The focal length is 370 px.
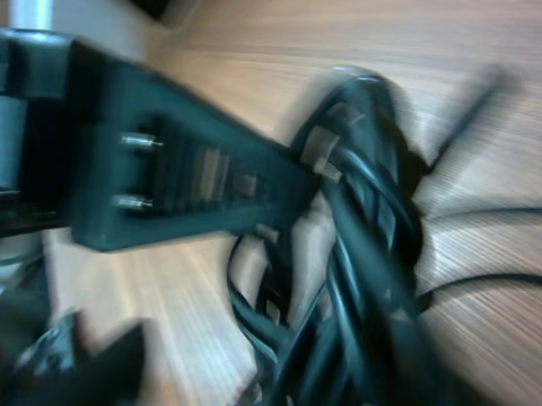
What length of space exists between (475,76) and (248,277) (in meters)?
0.262

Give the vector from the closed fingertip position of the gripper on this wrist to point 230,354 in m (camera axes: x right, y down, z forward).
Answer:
(-0.035, 0.102, 0.235)

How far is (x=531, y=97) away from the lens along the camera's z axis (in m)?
0.254

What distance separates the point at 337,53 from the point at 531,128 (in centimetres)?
23.3

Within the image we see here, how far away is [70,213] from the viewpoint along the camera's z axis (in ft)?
0.404

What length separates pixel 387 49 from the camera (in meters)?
0.368

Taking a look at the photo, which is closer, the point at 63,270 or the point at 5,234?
the point at 5,234

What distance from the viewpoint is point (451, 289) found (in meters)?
0.235

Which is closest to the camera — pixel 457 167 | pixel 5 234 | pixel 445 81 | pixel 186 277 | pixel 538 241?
pixel 5 234

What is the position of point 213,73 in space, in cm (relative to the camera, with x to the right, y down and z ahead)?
(-9.6, -21.7, 61.3)

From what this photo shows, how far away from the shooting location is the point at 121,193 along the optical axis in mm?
120

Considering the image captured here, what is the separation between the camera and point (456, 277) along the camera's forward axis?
23.6cm

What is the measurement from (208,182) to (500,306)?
192 millimetres

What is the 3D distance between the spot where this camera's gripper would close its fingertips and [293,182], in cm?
5.0

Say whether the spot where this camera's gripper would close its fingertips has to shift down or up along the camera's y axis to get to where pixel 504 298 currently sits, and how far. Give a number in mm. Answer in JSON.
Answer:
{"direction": "down", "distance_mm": 21}

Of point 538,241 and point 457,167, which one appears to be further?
point 457,167

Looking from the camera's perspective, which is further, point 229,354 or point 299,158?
point 229,354

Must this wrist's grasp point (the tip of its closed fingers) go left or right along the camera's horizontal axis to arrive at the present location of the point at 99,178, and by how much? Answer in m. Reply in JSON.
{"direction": "left", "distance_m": 0.055}

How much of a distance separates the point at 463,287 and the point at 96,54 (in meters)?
0.234

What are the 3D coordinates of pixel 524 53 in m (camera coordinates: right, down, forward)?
(0.189, -0.111, 0.271)

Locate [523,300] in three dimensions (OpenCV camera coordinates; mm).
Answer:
(144, 56, 208)

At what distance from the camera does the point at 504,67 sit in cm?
27.7

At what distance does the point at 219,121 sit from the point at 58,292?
668 mm

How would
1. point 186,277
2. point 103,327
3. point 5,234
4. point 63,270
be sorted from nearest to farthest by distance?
point 5,234
point 186,277
point 103,327
point 63,270

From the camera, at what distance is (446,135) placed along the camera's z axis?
0.284 meters

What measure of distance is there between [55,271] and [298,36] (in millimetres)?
612

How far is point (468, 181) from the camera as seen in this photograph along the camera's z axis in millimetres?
258
